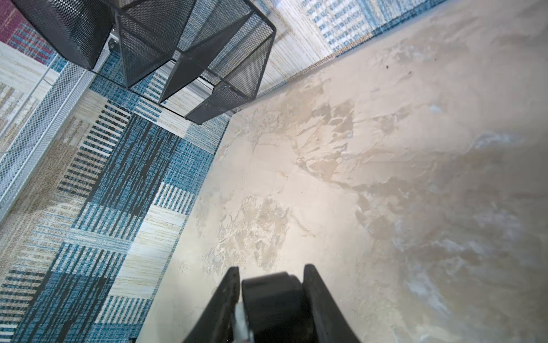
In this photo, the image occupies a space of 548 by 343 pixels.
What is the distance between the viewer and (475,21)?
0.16 meters

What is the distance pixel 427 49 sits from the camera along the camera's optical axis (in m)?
0.19

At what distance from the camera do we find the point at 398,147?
17.3cm

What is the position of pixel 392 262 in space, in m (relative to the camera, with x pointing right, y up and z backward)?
(0.090, -0.065, -0.143)

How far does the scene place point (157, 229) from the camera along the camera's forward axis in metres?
0.60

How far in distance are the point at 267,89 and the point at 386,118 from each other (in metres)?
0.34

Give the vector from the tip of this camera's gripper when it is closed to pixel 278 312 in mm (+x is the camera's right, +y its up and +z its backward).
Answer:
(4, 2, 25)

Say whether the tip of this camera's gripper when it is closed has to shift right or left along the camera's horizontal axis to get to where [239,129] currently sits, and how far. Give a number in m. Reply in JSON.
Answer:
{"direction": "left", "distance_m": 0.087}

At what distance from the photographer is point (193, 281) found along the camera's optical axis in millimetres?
383

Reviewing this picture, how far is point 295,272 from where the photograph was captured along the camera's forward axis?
20.6 cm

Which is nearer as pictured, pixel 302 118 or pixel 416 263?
pixel 416 263

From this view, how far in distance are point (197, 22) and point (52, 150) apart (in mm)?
457

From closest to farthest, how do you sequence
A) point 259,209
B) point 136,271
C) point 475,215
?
point 475,215 < point 259,209 < point 136,271

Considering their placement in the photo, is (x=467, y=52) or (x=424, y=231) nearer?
(x=424, y=231)

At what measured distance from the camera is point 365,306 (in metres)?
0.14

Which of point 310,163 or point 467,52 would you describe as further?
point 310,163

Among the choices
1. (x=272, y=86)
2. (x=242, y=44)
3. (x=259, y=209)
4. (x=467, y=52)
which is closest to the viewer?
(x=467, y=52)

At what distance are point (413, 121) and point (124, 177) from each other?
0.66 m

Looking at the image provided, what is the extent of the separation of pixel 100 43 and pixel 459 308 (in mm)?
654

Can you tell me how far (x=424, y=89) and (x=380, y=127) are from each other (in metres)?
0.04

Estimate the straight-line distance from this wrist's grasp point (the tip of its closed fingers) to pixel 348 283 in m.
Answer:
0.10

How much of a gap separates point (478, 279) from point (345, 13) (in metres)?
0.31

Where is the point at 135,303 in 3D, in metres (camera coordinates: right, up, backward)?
(-0.405, -0.376, -0.576)

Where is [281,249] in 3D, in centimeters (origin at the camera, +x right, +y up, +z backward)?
(1.3, -9.1, -23.5)

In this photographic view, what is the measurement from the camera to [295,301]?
0.07 m

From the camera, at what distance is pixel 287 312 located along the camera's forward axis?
0.07 m

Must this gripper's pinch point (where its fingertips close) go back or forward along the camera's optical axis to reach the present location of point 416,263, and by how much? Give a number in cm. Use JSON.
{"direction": "forward", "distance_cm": 3.8}
